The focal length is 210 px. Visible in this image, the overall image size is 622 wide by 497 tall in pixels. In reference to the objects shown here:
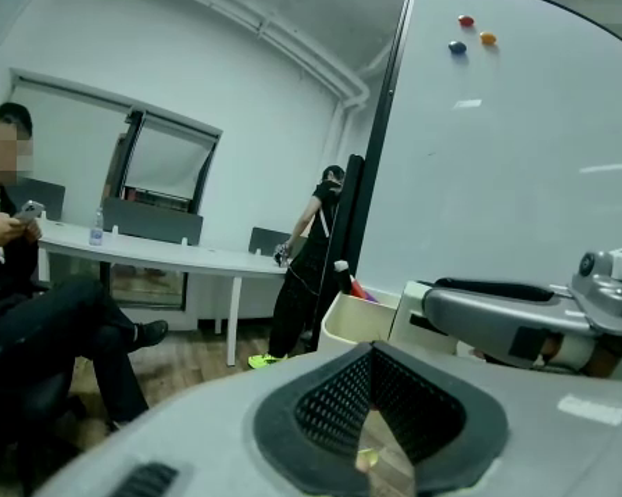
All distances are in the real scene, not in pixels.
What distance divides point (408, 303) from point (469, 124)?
25.7 centimetres

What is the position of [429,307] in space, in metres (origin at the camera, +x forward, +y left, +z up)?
(0.117, -0.075, -0.039)

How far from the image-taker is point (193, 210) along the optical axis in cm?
188.6

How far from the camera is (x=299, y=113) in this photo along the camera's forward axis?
2079 mm

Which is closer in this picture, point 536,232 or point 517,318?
point 517,318

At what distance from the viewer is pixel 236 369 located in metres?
1.442

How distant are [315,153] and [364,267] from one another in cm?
232.4

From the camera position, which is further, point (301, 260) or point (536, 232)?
point (301, 260)

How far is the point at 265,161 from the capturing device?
2028 millimetres

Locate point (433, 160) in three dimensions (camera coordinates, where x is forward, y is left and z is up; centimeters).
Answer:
(22.2, -15.2, 11.5)

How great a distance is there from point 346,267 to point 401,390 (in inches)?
5.60

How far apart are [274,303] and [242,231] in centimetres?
85.3

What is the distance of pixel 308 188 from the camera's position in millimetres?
2331

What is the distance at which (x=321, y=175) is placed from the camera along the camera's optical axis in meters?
2.384

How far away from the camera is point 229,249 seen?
6.551 feet

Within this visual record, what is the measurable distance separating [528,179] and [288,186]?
2173 mm

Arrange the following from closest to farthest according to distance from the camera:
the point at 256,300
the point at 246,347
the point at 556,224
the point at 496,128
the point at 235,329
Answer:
the point at 556,224 → the point at 496,128 → the point at 235,329 → the point at 246,347 → the point at 256,300

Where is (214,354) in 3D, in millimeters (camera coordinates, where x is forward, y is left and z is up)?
(1569, 791, -830)

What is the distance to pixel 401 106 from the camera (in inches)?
9.49

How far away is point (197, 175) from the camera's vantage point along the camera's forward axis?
6.257 ft

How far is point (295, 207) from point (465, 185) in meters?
2.145

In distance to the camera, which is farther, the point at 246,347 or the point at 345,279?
the point at 246,347

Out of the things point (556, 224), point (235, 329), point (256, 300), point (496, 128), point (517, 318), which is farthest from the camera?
point (256, 300)
